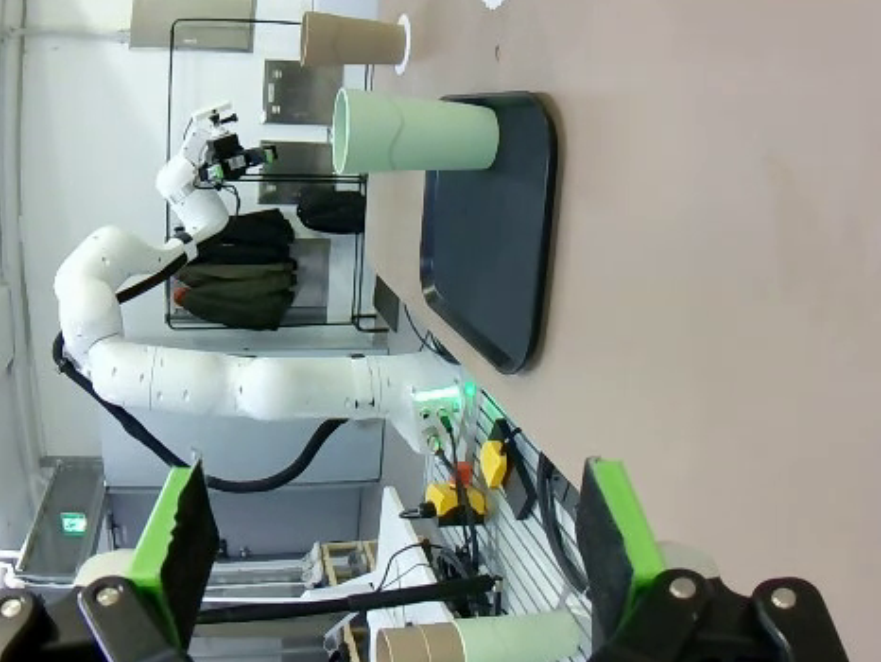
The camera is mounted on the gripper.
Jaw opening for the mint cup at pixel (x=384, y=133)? Around 6.9 cm
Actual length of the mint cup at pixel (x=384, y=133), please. Around 17.1 cm
